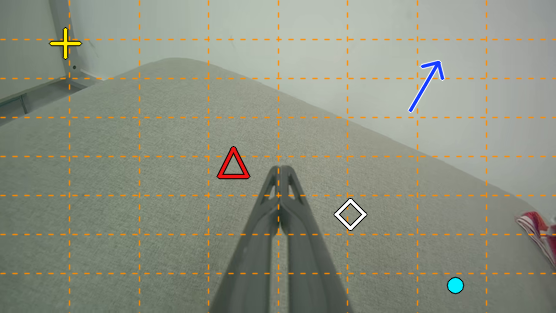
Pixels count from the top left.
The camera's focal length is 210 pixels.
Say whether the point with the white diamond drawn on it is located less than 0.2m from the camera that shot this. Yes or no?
No.
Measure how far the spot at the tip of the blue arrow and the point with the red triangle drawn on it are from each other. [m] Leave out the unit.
0.585
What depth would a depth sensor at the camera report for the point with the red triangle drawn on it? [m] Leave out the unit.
0.240
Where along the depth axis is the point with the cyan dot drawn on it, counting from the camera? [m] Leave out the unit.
0.217
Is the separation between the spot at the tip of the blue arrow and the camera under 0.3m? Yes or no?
No.
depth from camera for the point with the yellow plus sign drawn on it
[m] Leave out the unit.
0.614
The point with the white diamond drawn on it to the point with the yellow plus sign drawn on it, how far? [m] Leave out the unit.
0.921
